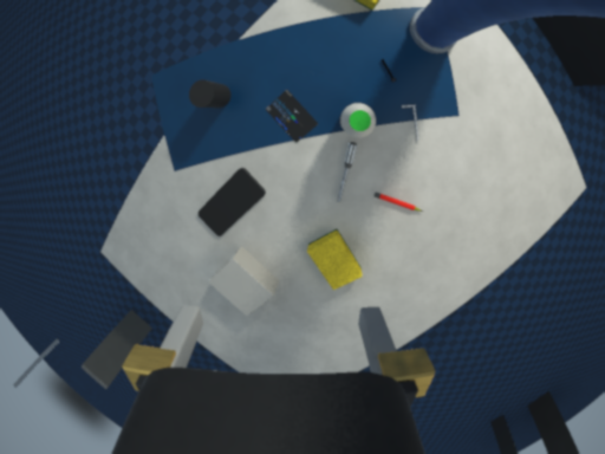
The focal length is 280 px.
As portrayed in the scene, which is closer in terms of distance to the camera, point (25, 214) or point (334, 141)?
point (334, 141)

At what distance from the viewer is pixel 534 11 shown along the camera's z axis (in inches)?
4.52

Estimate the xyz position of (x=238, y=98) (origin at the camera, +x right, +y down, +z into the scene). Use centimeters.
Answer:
(-11.9, -23.8, 48.1)

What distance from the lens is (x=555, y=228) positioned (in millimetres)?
1109

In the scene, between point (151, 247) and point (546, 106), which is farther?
point (151, 247)

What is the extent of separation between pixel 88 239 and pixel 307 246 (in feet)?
5.51

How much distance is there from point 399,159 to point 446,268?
0.26 metres

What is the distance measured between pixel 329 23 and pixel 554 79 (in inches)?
50.78

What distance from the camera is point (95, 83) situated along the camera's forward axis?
3.640ft

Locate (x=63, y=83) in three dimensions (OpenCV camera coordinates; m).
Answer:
(-1.435, -0.861, 1.115)

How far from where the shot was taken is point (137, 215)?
601 mm

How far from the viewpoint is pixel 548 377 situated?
1.53 metres

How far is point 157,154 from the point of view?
21.21 inches

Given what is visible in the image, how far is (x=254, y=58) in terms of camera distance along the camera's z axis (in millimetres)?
450

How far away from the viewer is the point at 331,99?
0.47 meters

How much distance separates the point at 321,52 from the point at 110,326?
7.609 ft

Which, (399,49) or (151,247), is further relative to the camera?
(151,247)
